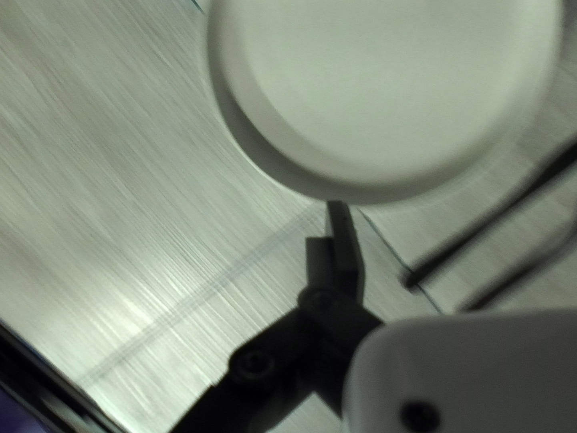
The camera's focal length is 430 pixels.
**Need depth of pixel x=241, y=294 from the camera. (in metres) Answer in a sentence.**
The estimated depth of pixel x=241, y=294 from the camera is 0.381 metres.

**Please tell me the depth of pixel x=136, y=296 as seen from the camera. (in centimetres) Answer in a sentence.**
Relative to the camera, pixel x=136, y=296 sits at a depth of 38.0 centimetres.

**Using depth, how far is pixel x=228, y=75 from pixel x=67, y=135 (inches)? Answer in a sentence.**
The distance of pixel x=228, y=75 from pixel x=67, y=135 is about 5.3 inches.

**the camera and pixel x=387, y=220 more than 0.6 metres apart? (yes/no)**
no

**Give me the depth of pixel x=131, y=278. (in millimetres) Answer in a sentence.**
Relative to the camera, pixel x=131, y=278 sits at a depth of 375 millimetres.

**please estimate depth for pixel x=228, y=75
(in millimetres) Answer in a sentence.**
The distance from the camera to pixel x=228, y=75 is 323 millimetres.

